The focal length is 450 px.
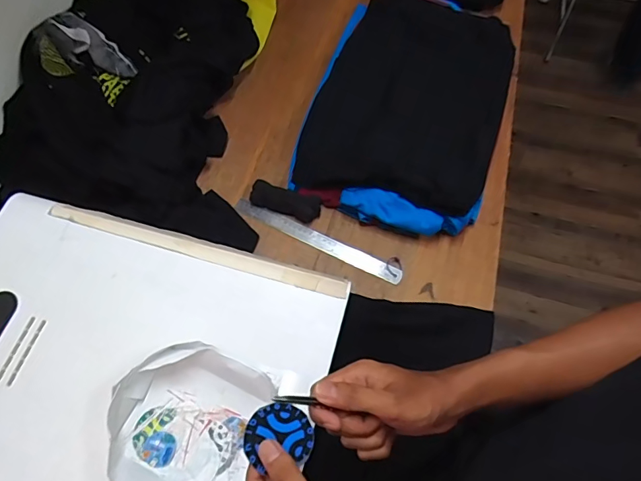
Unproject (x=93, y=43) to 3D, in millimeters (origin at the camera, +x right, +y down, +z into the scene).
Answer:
(-411, -356, 820)

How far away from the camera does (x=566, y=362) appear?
15.75 inches

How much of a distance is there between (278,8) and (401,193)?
568 millimetres

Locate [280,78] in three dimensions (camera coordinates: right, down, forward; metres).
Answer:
(-0.087, -0.355, 0.996)

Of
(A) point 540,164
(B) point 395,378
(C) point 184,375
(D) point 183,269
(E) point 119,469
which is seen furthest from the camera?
(A) point 540,164

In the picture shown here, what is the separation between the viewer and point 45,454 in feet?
1.669

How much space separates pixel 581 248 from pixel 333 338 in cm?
148.4

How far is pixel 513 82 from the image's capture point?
96.4cm

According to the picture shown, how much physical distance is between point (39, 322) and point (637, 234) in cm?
195.0

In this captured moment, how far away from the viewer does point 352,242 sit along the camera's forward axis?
0.806m

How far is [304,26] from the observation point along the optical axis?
1.054 metres

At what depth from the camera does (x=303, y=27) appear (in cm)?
105.0

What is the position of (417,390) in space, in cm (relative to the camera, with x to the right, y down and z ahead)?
(8.3, 12.8, 38.7)

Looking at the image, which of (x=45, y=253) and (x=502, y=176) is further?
(x=502, y=176)

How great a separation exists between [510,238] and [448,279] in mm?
1028

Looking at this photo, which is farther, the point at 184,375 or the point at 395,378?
the point at 184,375

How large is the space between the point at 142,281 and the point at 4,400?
7.91 inches

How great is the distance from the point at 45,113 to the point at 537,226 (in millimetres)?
1616

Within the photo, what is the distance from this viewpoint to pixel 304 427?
0.373 meters

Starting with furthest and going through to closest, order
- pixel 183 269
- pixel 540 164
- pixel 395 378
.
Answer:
pixel 540 164, pixel 183 269, pixel 395 378

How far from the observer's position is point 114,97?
841 mm

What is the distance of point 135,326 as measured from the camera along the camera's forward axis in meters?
0.565

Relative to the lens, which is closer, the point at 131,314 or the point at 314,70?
the point at 131,314
